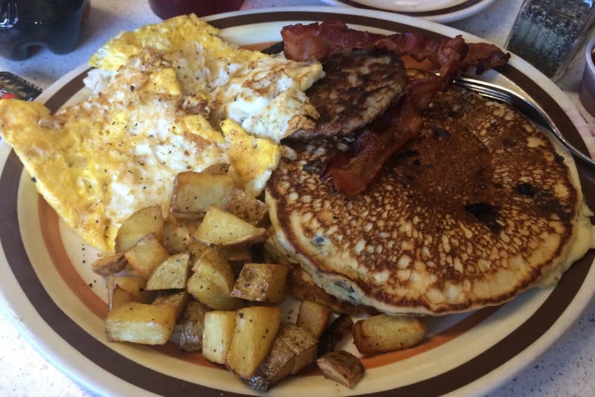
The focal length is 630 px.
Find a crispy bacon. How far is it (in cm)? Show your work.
Pixel: (406, 103)
Endpoints: (322, 175), (491, 44)
Size in the image = sqrt((491 - 322)^2 + (175 - 44)^2) = 214 px
Physical size: about 11.4 cm
Distance = focal length * physical size / size in the image = 630 * 11.4 / 214 = 33.6 cm
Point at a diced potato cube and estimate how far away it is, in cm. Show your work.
Pixel: (387, 333)
Endpoints: (353, 337), (425, 328)
Size in the image = sqrt((425 - 353)^2 + (337 - 328)^2) = 73 px
Physical size: about 3.1 cm
Distance = focal length * physical size / size in the image = 630 * 3.1 / 73 = 26.8 cm
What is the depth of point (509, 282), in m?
0.258
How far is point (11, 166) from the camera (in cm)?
31.5
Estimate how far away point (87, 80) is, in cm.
34.6
